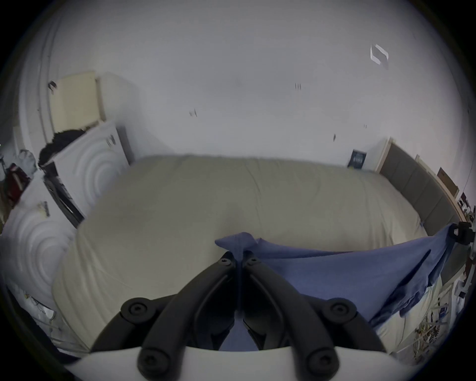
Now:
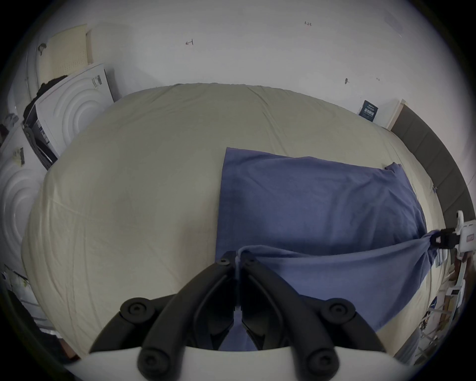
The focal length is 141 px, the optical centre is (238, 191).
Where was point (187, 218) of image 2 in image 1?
hidden
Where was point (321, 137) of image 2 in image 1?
[297, 223]
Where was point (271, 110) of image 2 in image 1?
[262, 200]
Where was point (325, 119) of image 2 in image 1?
[306, 197]
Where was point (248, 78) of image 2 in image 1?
[246, 147]
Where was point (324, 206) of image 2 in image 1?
hidden
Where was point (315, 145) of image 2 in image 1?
[289, 235]
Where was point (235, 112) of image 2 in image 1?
[235, 208]
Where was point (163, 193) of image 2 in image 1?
hidden
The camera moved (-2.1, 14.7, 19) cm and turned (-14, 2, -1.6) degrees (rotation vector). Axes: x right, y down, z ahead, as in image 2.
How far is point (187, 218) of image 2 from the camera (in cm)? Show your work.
In image 1: hidden, so can't triangulate
Estimated depth ≈ 17.1 cm
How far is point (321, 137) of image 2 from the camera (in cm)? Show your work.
In image 1: (297, 223)
Lens distortion: too large to triangulate
Estimated depth ≈ 31.0 cm
